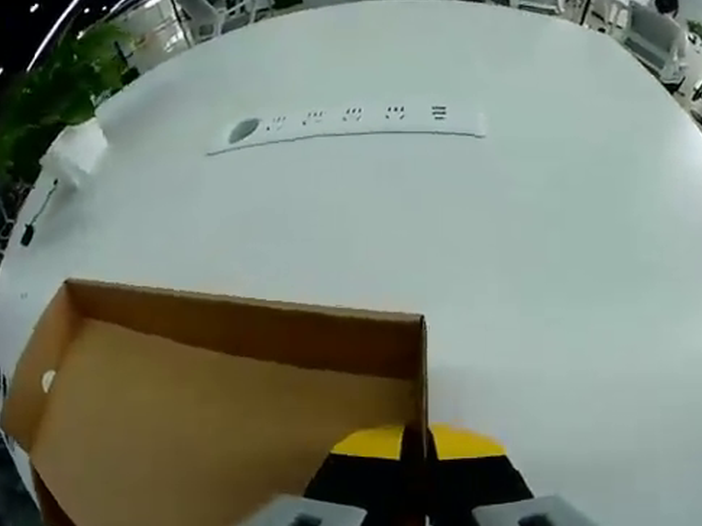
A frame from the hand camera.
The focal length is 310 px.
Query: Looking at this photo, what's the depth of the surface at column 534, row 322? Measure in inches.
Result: 6.2in
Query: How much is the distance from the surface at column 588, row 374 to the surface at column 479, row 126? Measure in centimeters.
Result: 22.8cm
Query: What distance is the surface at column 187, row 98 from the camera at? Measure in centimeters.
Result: 42.8cm
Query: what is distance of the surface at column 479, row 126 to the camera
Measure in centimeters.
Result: 24.6cm
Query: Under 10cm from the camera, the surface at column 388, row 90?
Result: nope
